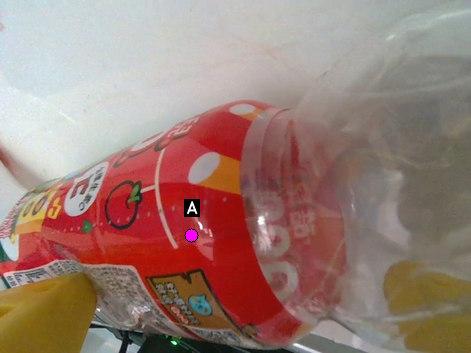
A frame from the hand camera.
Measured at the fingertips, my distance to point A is 4.0 cm.
